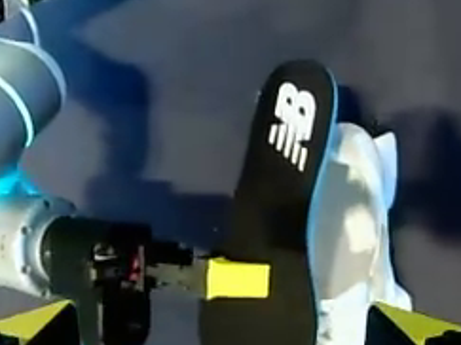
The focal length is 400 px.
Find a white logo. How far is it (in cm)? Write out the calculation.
Position in the image: (296, 105)
Edges: (286, 155), (299, 90)
Apparent size = √((299 − 286)² + (155 − 90)²) = 66 px
Physical size ≈ 4.6 cm
Distance = focal length × physical size ÷ apparent size = 400 × 4.6 ÷ 66 = 27.9 cm
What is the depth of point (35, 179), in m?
0.71
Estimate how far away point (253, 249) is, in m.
0.27
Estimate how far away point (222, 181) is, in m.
0.49
